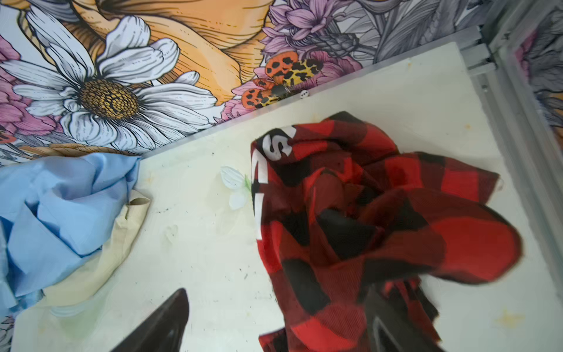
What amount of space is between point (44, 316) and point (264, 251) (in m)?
0.73

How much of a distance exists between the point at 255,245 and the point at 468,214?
26.4 cm

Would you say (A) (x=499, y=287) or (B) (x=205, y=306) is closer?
(A) (x=499, y=287)

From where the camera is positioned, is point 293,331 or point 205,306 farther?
point 205,306

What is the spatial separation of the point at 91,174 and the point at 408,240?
560 millimetres

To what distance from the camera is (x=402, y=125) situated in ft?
0.89

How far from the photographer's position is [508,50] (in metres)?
0.26

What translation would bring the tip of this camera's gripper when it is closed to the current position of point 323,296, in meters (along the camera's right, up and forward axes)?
(0.029, -0.012, 0.023)

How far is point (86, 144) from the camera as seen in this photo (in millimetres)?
429

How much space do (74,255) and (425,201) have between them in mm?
578

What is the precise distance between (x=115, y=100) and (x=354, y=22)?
0.37 meters

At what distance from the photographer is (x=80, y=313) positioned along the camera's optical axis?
45.2cm

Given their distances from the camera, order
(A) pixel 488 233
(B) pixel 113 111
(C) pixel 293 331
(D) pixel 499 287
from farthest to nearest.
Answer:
(B) pixel 113 111 → (D) pixel 499 287 → (C) pixel 293 331 → (A) pixel 488 233

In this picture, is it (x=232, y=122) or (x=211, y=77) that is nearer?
(x=211, y=77)

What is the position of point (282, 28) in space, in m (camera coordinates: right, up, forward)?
(0.008, 0.184, 0.248)

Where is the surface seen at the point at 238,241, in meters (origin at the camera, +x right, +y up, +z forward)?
(-0.063, -0.089, 0.334)

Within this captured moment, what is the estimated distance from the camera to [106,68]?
26.7 cm

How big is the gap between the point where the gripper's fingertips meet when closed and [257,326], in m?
0.25

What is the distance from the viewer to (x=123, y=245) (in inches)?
16.02

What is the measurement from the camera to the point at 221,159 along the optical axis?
37.8 centimetres

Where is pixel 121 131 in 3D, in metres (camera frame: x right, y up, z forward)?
(-0.313, 0.102, 0.399)

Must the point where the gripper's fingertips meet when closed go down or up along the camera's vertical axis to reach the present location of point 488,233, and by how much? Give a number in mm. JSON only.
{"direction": "up", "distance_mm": 26}

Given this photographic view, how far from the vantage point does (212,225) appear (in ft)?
1.18

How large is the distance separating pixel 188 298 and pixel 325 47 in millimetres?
440

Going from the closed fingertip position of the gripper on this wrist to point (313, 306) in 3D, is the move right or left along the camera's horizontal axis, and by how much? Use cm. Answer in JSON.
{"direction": "right", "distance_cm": 2.5}

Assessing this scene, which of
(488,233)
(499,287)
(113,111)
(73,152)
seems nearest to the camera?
(488,233)

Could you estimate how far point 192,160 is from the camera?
0.40 meters
